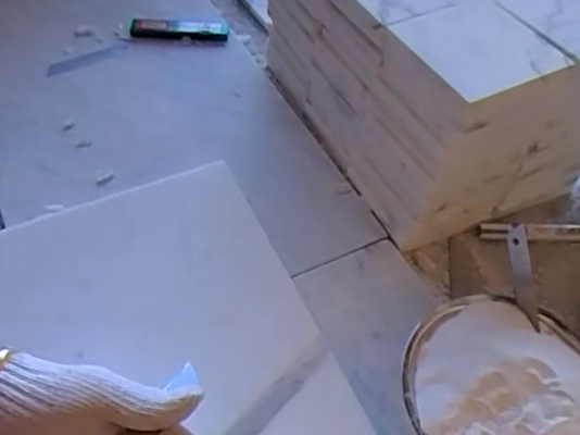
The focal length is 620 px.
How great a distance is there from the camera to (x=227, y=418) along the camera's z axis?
0.45m

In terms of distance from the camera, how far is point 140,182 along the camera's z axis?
594 millimetres

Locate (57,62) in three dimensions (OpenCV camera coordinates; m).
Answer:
(-0.266, -0.176, 0.707)

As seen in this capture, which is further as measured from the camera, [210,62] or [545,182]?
[210,62]

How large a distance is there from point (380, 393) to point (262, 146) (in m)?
0.28

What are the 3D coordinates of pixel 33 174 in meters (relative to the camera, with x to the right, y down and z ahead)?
(-0.250, -0.042, 0.604)

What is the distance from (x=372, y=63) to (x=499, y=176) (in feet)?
0.49

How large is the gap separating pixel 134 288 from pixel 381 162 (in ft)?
0.79

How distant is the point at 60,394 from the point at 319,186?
1.018 ft

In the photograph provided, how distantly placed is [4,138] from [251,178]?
25.6 cm

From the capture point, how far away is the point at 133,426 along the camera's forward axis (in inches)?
15.05

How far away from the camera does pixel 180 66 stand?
2.325ft

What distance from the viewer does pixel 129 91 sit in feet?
2.20

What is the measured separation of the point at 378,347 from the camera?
0.49 metres

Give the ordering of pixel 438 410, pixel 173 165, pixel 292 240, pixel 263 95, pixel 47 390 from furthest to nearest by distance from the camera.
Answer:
1. pixel 263 95
2. pixel 173 165
3. pixel 292 240
4. pixel 438 410
5. pixel 47 390

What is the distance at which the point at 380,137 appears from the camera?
545 millimetres

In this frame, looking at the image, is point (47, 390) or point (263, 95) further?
point (263, 95)

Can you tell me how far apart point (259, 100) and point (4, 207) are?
0.908 feet

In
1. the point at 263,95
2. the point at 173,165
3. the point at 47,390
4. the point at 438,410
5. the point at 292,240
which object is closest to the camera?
the point at 47,390

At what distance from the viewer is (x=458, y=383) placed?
1.418 ft

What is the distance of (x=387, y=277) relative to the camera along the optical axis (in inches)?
21.44

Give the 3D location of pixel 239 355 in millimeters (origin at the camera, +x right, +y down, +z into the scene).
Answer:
(-39, 107, 481)

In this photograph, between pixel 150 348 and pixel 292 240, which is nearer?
pixel 150 348
